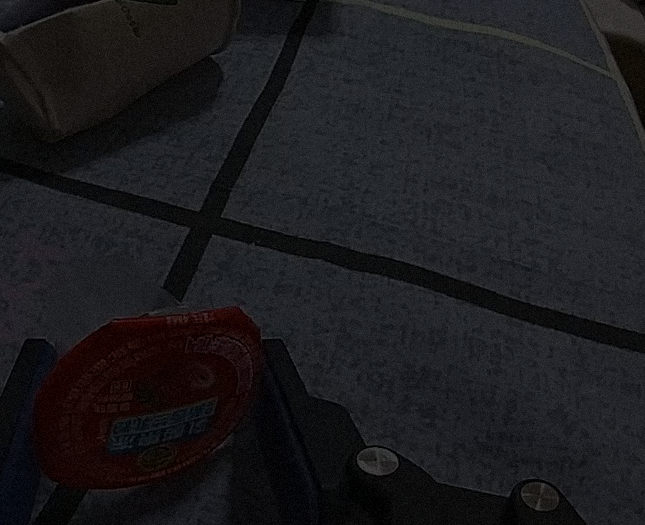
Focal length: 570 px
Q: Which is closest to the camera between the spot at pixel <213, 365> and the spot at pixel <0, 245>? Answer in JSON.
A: {"answer": "spot at pixel <213, 365>"}
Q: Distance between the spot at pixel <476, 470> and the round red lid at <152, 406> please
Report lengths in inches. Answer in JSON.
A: {"answer_in": 3.0}
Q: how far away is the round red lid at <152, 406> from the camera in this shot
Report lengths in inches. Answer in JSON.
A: {"answer_in": 3.7}
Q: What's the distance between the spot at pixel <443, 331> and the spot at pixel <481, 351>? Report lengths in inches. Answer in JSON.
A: {"answer_in": 0.5}
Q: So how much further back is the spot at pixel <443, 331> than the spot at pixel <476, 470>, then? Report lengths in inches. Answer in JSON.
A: {"answer_in": 0.9}
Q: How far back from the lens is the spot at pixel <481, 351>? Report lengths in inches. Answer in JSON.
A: {"answer_in": 5.6}
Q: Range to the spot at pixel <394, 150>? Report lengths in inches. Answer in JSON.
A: {"answer_in": 7.4}
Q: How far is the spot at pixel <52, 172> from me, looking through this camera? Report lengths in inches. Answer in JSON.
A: {"answer_in": 6.4}
